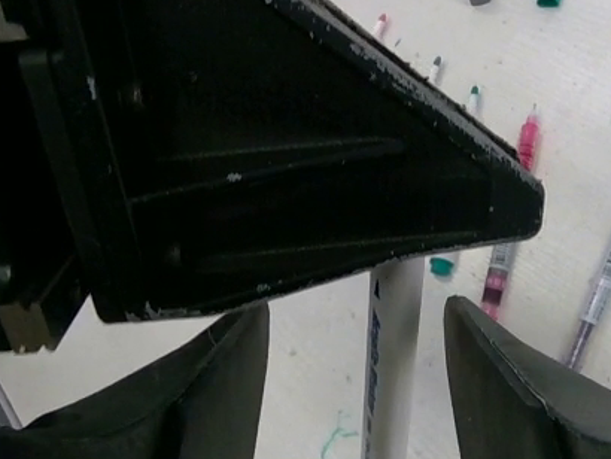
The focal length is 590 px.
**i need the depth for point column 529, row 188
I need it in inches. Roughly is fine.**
Roughly 4 inches.

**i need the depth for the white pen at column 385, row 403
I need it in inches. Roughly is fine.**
Roughly 6 inches.

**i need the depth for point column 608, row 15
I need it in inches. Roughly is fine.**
Roughly 12 inches.

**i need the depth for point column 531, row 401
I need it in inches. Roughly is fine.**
Roughly 3 inches.

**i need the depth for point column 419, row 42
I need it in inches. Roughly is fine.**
Roughly 14 inches.

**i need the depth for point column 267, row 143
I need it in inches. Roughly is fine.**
Roughly 4 inches.

